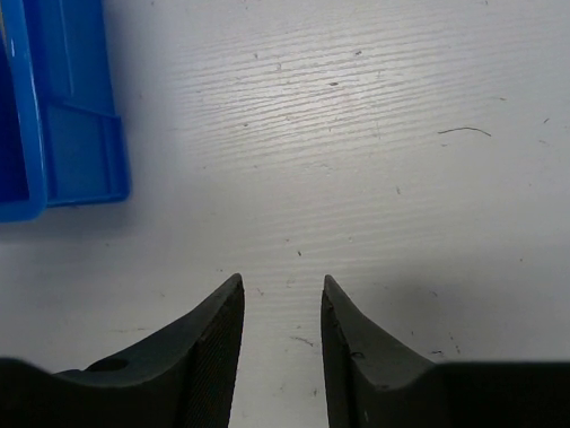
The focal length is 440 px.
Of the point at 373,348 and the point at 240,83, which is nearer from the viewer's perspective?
the point at 373,348

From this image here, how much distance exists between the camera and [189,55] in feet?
0.93

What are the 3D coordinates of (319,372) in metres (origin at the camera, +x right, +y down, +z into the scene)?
(0.023, 0.103, 0.283)

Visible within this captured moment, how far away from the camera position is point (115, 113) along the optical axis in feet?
0.98

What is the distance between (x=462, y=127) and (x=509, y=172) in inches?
1.46

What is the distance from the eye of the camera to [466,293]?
25.7 centimetres

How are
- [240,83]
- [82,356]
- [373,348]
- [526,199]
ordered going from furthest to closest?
[82,356] → [240,83] → [526,199] → [373,348]

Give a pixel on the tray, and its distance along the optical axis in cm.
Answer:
(63, 128), 23.0 cm

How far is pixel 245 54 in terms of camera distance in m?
0.28

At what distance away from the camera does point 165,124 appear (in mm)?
292

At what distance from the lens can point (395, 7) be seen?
0.830ft

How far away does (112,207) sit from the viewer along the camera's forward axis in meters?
0.31

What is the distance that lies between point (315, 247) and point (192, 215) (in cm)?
8.4

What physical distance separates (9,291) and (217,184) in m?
0.19

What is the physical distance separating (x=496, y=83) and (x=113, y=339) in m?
0.30

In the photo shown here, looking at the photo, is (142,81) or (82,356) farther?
(82,356)

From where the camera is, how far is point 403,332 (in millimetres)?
268

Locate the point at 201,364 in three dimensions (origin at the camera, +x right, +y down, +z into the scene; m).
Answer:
(-0.016, 0.028, 0.083)
